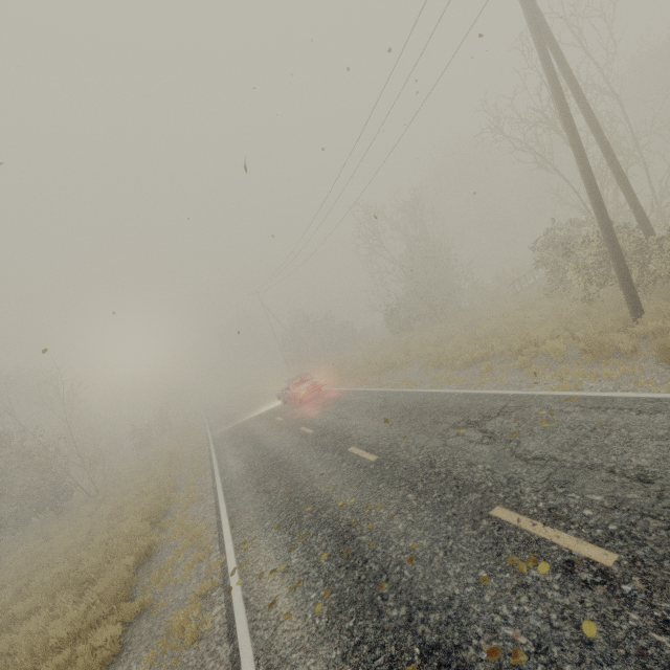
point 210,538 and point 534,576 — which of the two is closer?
point 534,576

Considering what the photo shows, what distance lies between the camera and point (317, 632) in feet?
13.7

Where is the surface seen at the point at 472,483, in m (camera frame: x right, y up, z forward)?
(2.24, -2.41, 5.45)

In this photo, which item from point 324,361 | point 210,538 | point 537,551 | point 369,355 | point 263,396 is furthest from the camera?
point 324,361

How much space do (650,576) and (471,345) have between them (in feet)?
36.0

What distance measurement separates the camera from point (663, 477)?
3973mm

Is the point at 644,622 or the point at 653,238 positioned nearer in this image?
the point at 644,622

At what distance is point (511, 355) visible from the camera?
454 inches

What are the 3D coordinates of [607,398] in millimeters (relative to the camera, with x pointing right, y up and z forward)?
(5056, -1174, 6211)

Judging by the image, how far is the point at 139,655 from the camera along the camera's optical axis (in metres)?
5.58

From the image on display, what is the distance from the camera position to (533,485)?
4797 millimetres

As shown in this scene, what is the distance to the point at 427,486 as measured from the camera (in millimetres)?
5926

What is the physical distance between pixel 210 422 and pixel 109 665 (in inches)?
1064

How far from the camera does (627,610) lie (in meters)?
2.88

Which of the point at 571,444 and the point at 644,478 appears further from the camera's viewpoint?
the point at 571,444

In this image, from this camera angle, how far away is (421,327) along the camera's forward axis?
2644 centimetres

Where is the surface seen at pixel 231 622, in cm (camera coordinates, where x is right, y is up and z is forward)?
(-159, -444, 518)

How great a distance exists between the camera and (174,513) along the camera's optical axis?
11742 mm

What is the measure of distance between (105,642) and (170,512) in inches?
257

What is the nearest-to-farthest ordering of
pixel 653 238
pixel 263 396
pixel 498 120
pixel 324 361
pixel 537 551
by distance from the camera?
pixel 537 551
pixel 653 238
pixel 498 120
pixel 263 396
pixel 324 361

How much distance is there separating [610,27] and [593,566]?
2151cm

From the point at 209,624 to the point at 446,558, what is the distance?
4016 mm

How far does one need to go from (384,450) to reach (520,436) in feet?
10.2
